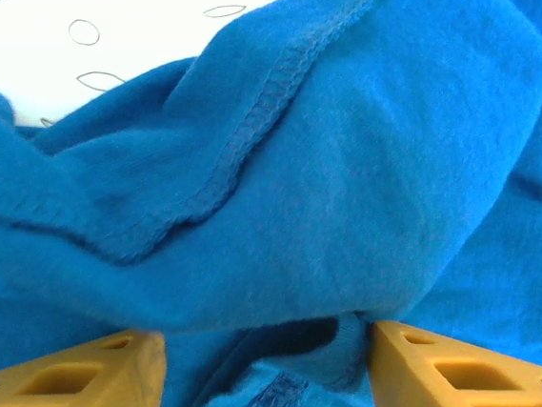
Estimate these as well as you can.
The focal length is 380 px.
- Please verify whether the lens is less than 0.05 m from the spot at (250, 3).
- no
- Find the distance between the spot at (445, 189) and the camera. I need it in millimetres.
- roughly 82 mm
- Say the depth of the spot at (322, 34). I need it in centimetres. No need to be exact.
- roughly 8 cm
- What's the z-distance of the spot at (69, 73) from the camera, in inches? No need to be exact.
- roughly 3 in
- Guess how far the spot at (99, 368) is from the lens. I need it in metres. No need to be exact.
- roughly 0.07 m
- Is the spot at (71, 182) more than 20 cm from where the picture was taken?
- no
